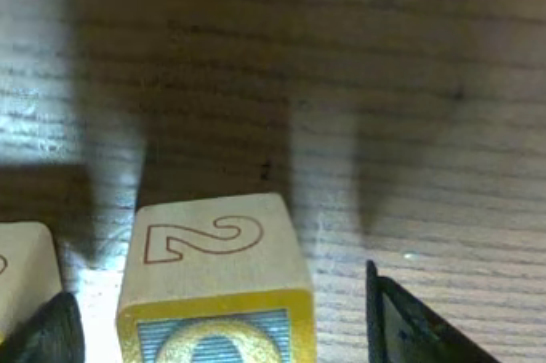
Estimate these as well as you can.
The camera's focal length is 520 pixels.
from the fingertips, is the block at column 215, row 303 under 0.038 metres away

yes

